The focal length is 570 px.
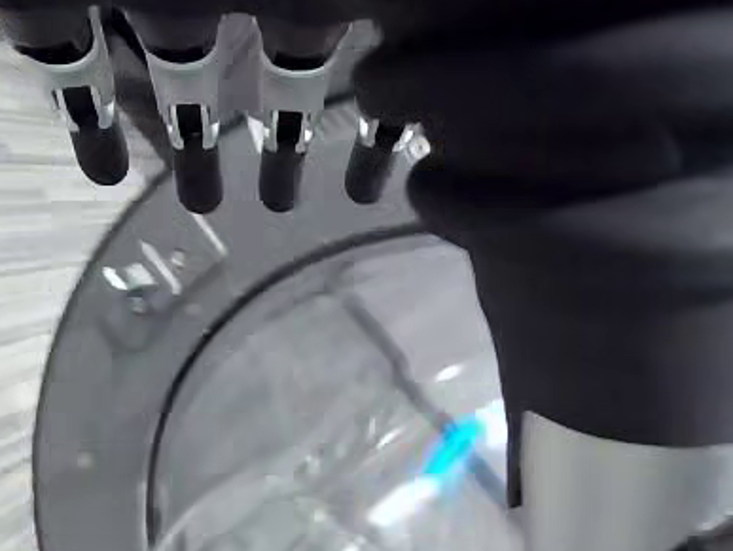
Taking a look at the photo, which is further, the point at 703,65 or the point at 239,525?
the point at 239,525

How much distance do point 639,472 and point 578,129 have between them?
4.9cm

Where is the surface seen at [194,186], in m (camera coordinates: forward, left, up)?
(0.168, 0.052, 0.027)

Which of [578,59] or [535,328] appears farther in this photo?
[535,328]

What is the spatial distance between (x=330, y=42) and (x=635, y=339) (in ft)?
0.216

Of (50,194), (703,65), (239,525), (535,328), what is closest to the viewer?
(703,65)

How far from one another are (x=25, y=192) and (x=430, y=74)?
3.292 feet

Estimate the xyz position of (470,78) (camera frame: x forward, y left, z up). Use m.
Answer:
(0.059, -0.010, 0.020)

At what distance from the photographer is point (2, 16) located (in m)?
0.084

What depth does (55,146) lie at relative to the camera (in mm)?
1022

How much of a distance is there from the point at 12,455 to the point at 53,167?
1.863 ft

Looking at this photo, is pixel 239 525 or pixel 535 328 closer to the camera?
pixel 535 328

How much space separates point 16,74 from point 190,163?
118.5 cm

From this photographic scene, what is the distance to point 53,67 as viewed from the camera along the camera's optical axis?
114 millimetres

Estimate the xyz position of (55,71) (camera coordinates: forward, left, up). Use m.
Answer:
(0.116, 0.066, 0.043)

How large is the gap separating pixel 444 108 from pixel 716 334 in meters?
0.038

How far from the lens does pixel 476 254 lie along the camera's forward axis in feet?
0.239

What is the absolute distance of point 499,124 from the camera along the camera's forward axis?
0.196ft

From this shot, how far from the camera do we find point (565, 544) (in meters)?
0.091

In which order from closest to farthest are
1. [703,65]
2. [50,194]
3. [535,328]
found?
[703,65] < [535,328] < [50,194]

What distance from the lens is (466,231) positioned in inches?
2.78

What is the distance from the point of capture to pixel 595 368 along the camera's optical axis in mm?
75

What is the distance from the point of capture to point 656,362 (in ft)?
0.229
